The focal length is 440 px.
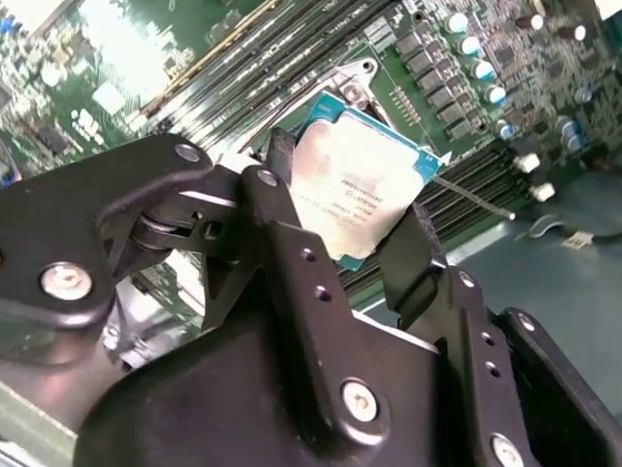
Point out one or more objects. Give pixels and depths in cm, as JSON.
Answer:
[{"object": "cpu", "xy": [357, 187], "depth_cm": 14.7}]

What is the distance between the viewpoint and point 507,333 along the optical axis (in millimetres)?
115

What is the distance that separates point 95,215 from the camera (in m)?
0.076

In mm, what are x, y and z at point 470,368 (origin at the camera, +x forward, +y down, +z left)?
(85, 26, -31)

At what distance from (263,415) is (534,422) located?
0.235 feet

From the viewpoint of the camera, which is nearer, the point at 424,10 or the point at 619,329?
the point at 619,329

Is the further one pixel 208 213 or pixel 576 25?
pixel 576 25

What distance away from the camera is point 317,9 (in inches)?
8.02

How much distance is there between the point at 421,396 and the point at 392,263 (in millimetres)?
72

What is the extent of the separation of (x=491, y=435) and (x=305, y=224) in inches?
3.75

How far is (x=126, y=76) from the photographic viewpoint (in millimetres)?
221

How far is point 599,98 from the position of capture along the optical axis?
225 millimetres

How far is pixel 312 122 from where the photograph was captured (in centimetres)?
13.8

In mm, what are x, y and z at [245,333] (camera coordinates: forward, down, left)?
(74, 17, 11)

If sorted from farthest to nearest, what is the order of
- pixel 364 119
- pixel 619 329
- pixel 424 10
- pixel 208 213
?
pixel 424 10 > pixel 619 329 > pixel 364 119 > pixel 208 213

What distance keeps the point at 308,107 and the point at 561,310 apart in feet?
0.502

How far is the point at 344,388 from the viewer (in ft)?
0.211

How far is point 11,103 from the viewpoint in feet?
0.745
